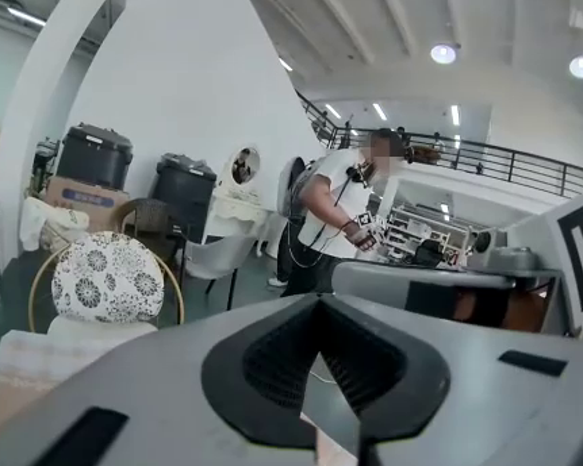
For pixel column 326, row 143 versus pixel column 179, row 156, closer to the camera is pixel column 179, row 156.
Comparing pixel column 236, row 303 with pixel column 191, row 345, the nearer to the camera is pixel column 191, row 345.
Pixel column 236, row 303 and pixel column 160, row 233 sit about 2.9 ft from each other.
A string stretched from pixel column 192, row 22 to pixel column 326, row 143 would measure 17.0 ft.
The vector from pixel column 448, row 68 to pixel column 179, row 156 has a length of 22.1 ft.
